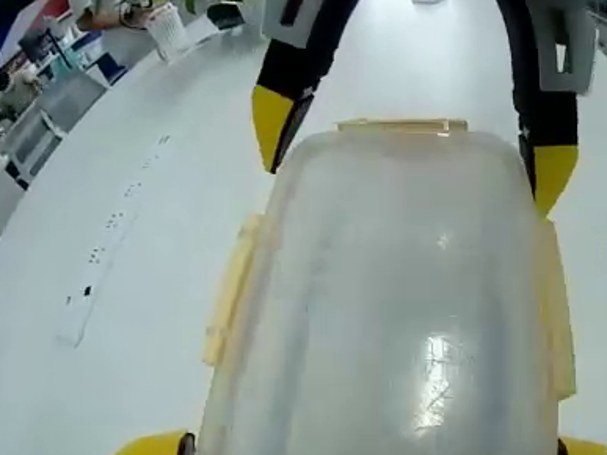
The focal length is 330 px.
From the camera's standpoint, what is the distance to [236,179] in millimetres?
282

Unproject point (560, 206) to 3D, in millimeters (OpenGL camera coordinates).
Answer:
(168, 22, -174)

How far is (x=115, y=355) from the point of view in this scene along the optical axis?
213 millimetres

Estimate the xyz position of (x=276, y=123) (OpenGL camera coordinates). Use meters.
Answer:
(-0.013, 0.044, -0.137)

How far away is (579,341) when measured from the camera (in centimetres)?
12.1

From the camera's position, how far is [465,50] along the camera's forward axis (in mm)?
342

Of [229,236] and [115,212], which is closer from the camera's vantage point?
[229,236]

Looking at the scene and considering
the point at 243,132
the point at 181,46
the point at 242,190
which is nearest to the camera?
the point at 242,190

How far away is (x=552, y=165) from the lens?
102 millimetres

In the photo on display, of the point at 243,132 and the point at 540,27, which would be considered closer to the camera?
the point at 540,27

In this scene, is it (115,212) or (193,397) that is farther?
(115,212)

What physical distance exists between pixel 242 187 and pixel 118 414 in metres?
0.199

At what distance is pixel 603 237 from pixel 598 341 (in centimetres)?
7.6

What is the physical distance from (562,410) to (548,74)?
15.2cm

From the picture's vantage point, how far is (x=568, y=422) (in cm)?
9.9

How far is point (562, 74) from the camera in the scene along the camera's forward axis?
84 mm

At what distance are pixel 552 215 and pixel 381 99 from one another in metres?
0.191

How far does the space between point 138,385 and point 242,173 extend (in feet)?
0.610

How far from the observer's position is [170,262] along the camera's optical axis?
248 mm

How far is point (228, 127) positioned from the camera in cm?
34.8

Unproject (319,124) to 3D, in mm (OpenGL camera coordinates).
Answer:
(11, 94, -296)

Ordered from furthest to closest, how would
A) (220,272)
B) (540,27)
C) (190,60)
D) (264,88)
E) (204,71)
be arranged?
(190,60), (204,71), (220,272), (264,88), (540,27)

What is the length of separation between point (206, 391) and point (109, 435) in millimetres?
99
